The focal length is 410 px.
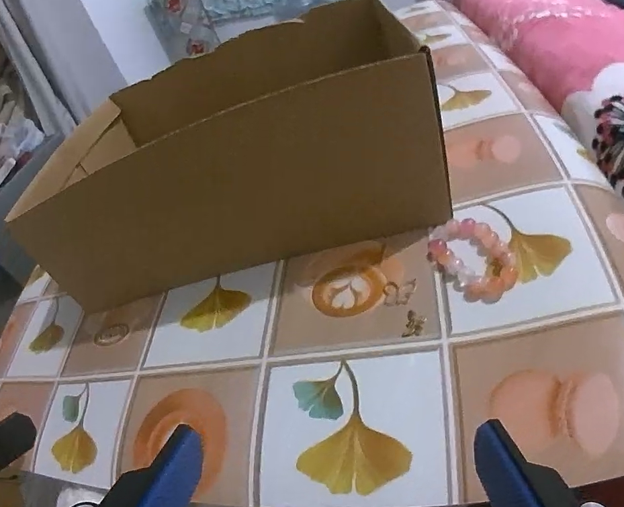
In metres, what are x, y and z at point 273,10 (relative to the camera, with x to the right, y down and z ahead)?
(-0.219, -1.302, 1.920)

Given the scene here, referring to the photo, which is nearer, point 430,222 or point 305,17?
point 430,222

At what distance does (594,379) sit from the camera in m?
0.14

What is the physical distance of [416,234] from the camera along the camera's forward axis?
250 millimetres

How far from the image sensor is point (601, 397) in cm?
13.8

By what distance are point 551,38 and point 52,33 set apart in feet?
6.42

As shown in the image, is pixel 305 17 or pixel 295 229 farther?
pixel 305 17

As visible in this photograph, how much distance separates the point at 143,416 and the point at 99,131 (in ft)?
0.96

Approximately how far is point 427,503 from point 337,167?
0.17 meters

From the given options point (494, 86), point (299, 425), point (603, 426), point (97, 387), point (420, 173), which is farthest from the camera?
point (494, 86)

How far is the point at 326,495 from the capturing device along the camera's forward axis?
0.520ft

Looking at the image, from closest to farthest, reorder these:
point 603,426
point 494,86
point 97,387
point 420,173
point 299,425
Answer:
1. point 603,426
2. point 299,425
3. point 420,173
4. point 97,387
5. point 494,86

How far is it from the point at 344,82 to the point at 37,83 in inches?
78.57

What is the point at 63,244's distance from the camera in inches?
10.15

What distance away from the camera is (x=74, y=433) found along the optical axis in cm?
23.3

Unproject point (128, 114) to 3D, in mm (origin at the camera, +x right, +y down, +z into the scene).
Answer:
(-202, -160, 410)

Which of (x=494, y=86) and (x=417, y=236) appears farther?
(x=494, y=86)

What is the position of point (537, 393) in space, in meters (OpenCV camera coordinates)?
(0.098, 0.058, 0.153)

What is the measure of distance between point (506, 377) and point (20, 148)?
190.2cm

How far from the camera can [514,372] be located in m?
0.17

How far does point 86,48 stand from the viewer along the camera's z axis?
1.53 metres

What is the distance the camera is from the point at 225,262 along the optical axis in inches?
10.81

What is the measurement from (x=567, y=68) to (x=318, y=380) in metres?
0.36
